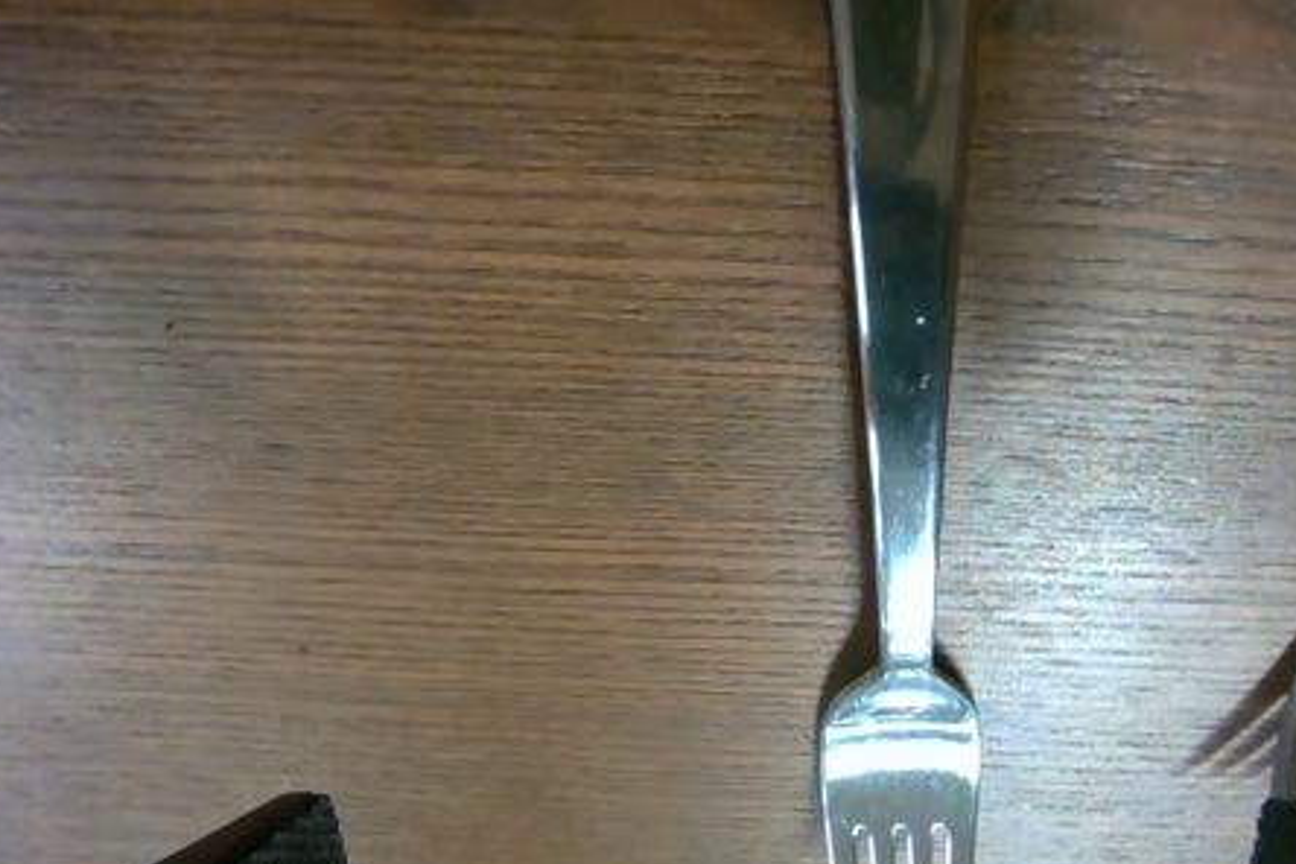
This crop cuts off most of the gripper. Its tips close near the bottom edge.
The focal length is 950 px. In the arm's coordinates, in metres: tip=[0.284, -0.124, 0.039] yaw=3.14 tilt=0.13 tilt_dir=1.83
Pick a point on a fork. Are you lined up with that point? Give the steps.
Fork: at (903, 413)
Spot straight below the gripper: (775, 558)
Error right in the picture ≈ 0.016 m
Error up in the picture ≈ 0.024 m
Picture right, in the arm's axes = (cos(yaw), sin(yaw)) = (cos(3.14), sin(3.14)) = (-1.000, 0.002)
Picture up, in the arm's axes = (-sin(yaw), cos(yaw)) = (-0.002, -1.000)
Move = error right · picture right + error up · picture up = 0.016 · (-1.000, 0.002) + 0.024 · (-0.002, -1.000) = (-0.016, -0.024) m
Target = tip + move = (0.284, -0.124) + (-0.016, -0.024) = (0.268, -0.148) m
Distance to move = √((-0.016)² + (-0.024)²) = 0.029 m
Lined up (within 0.02 m)? 0.029 ≥ 0.02, so no
